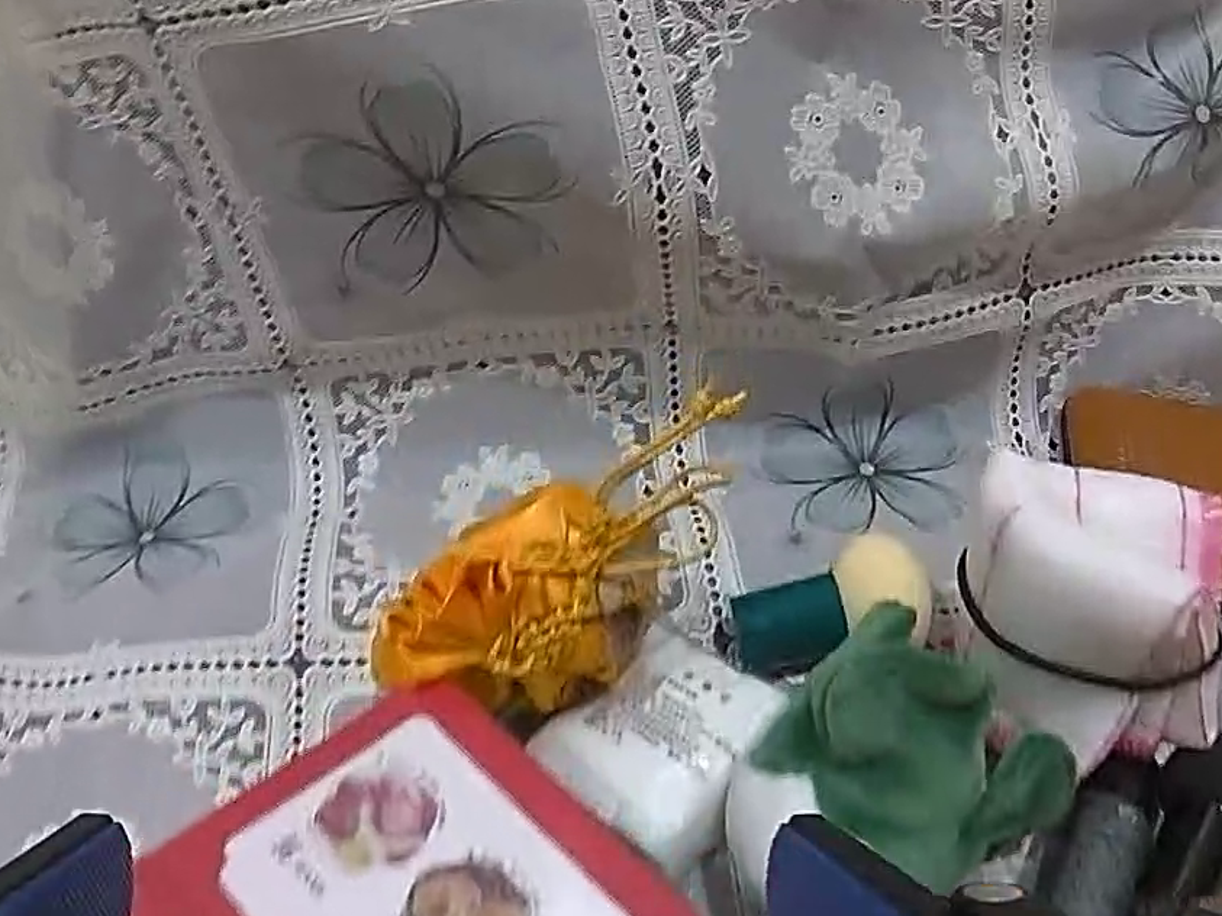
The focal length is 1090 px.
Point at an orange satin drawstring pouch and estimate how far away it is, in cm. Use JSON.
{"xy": [513, 616], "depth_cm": 23.9}
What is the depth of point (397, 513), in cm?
34.2
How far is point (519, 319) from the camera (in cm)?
31.8
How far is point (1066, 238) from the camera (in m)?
0.28
